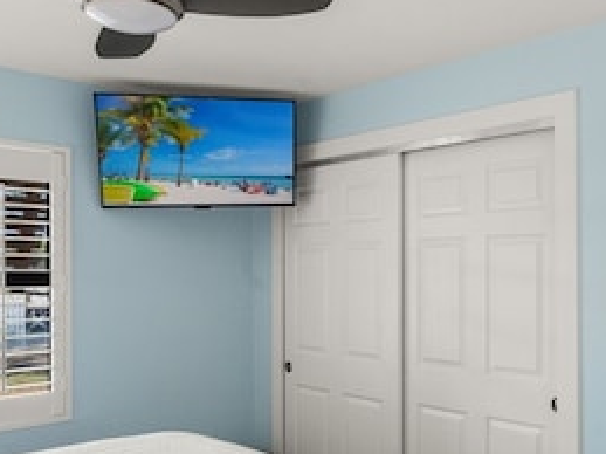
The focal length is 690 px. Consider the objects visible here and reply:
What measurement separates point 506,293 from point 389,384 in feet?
2.65

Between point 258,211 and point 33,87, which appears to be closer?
point 33,87

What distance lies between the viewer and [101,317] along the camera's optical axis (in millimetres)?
3492

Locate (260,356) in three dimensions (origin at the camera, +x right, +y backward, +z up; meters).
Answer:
(-0.22, -3.99, -0.75)

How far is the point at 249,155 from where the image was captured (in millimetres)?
3501

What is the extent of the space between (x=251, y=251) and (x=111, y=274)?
0.82 m

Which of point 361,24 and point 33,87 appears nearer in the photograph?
point 361,24

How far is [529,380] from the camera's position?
8.87ft

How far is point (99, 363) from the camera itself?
11.4 feet

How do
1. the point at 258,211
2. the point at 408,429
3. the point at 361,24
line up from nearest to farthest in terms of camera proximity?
the point at 361,24 → the point at 408,429 → the point at 258,211

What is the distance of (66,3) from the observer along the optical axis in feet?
8.26

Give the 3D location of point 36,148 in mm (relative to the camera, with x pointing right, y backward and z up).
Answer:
(-1176, -3367, 346)

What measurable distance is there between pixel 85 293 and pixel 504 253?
1972mm

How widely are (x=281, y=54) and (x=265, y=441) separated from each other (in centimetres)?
217

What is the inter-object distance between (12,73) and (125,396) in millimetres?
1576

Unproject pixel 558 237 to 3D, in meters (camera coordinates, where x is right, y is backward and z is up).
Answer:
(0.99, -2.55, -0.04)

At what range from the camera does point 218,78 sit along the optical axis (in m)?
3.39

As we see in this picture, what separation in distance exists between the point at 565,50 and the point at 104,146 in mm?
2103

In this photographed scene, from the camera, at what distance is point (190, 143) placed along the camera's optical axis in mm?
3444

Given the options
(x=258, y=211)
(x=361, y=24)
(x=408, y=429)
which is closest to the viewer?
(x=361, y=24)

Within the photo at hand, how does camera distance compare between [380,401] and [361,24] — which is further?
[380,401]

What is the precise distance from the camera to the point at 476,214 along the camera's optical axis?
9.71 ft

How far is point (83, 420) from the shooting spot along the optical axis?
3.40 m
